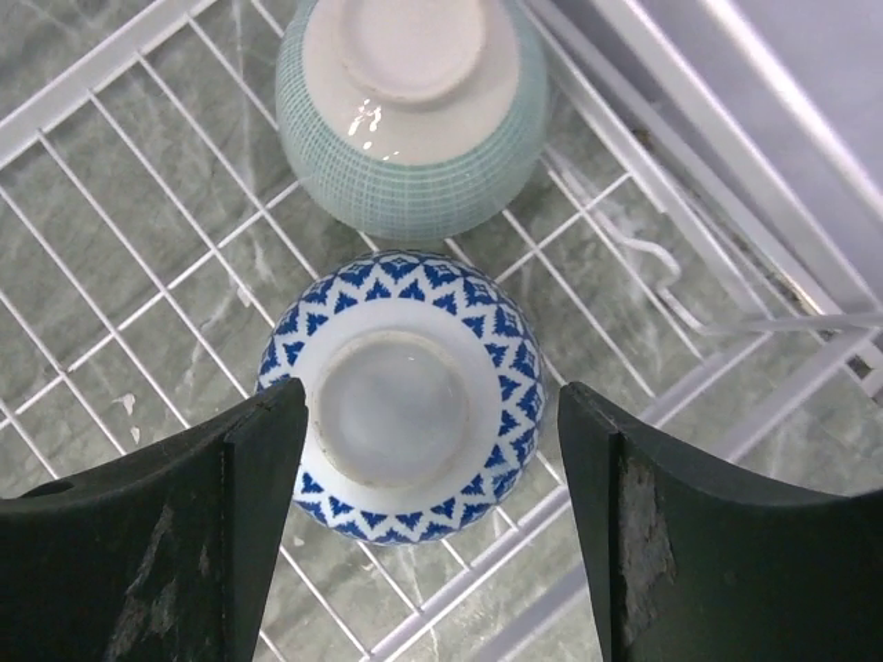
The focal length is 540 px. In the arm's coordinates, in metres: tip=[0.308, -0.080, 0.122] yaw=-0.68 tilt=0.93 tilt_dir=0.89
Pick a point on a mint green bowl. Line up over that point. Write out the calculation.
Mint green bowl: pixel (391, 200)
Going straight down, the gripper lands at: (441, 384)
Error right in the image: about -0.019 m
Error up in the image: about 0.065 m
Image right, in the arm's axes = (cos(yaw), sin(yaw)) = (cos(-0.68), sin(-0.68)) = (0.778, -0.629)
Image up, in the arm's axes = (-sin(yaw), cos(yaw)) = (0.629, 0.778)
Move = error right * image right + error up * image up = -0.019 * (0.778, -0.629) + 0.065 * (0.629, 0.778) = (0.026, 0.063) m
New position = tip + move = (0.308, -0.080) + (0.026, 0.063) = (0.334, -0.017) m
Length of the move = sqrt(0.026^2 + 0.063^2) = 0.068 m
Already lined up (within 0.02 m)? 0.068 >= 0.02, so no
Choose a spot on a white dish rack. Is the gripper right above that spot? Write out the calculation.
White dish rack: pixel (124, 51)
Going straight down, the gripper lands at: (441, 384)
Error right in the image: about -0.163 m
Error up in the image: about 0.162 m
Image right, in the arm's axes = (cos(yaw), sin(yaw)) = (cos(-0.68), sin(-0.68)) = (0.778, -0.629)
Image up, in the arm's axes = (-sin(yaw), cos(yaw)) = (0.629, 0.778)
Move = error right * image right + error up * image up = -0.163 * (0.778, -0.629) + 0.162 * (0.629, 0.778) = (-0.025, 0.229) m
New position = tip + move = (0.308, -0.080) + (-0.025, 0.229) = (0.283, 0.149) m
Length of the move = sqrt((-0.025)^2 + 0.229^2) = 0.230 m
Lined up (within 0.02 m)? 0.230 >= 0.02, so no
